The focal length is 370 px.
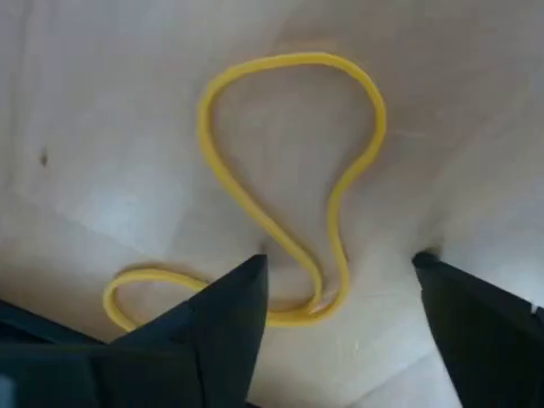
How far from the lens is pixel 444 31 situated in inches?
2.32

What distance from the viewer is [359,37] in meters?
0.06

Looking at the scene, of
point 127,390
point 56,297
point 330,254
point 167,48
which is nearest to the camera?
point 127,390

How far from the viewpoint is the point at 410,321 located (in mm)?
100

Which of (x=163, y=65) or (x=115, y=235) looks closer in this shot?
(x=163, y=65)

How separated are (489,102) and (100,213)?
0.302 feet

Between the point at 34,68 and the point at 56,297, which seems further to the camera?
the point at 56,297

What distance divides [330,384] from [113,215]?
0.297 feet

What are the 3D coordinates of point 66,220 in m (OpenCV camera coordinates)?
(-0.054, 0.004, 0.101)

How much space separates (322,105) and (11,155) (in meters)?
0.07

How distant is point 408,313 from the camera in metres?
0.10

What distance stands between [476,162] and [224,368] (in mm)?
63

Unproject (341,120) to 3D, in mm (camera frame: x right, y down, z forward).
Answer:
(14, -16, 71)

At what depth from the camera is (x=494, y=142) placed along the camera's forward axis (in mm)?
68

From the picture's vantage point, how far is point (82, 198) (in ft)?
0.31

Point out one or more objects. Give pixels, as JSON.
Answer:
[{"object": "yellow rubber band", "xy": [288, 186]}]

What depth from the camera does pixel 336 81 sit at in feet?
0.22

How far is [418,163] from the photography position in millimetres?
73
